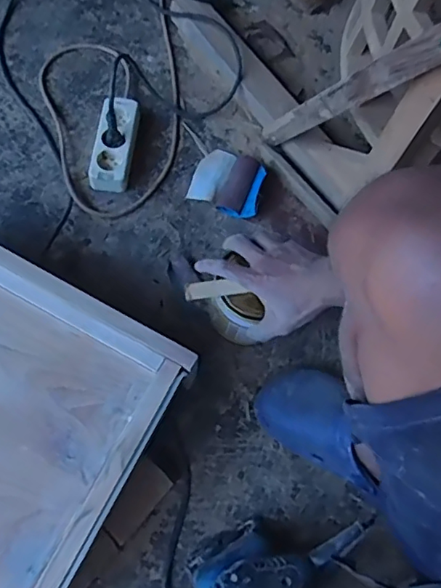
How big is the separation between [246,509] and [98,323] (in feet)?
0.985

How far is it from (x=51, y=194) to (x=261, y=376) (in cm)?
41.7

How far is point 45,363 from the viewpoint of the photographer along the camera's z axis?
0.587 metres

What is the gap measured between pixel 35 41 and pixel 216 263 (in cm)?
56.7

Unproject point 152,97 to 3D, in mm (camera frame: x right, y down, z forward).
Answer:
(-113, -325, 876)

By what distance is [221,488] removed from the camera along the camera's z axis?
0.698 metres

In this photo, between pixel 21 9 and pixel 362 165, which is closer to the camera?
pixel 362 165

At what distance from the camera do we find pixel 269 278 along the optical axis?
2.076 feet

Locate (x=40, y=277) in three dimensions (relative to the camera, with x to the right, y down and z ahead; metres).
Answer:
(-0.204, -0.019, 0.610)

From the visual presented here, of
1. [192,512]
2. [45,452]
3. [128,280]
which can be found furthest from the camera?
[128,280]

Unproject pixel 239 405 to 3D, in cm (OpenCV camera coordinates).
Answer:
(2.5, 14.7, 73.1)

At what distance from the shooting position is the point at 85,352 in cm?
59.2

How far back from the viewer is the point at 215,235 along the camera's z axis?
32.06 inches

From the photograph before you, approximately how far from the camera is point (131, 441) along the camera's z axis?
1.844 feet

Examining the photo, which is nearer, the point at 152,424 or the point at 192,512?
the point at 152,424

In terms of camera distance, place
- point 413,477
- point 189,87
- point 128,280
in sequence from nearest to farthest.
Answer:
point 413,477 < point 128,280 < point 189,87

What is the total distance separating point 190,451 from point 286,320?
0.720 ft

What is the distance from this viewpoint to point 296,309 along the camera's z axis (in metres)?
0.621

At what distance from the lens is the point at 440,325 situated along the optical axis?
253mm

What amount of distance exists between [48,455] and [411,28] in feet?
2.021

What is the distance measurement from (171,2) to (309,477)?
2.630ft

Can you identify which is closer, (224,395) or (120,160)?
(224,395)

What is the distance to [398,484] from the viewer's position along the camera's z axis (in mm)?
358
